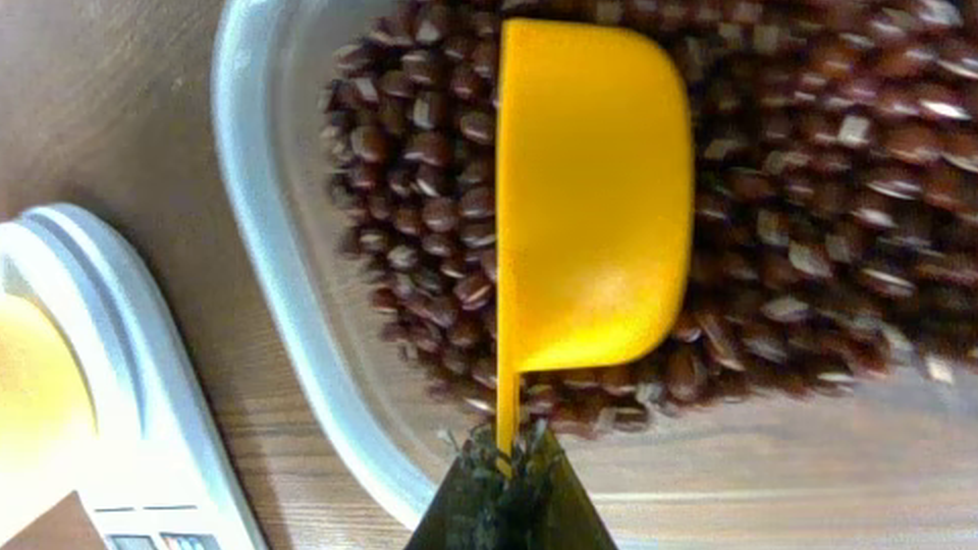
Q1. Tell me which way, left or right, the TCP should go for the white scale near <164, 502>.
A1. left

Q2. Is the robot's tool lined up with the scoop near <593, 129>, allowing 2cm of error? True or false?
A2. false

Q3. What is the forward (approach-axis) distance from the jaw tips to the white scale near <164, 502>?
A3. 159mm

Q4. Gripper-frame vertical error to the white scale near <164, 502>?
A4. 186mm down

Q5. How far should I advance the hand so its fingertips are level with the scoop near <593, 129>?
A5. 24mm

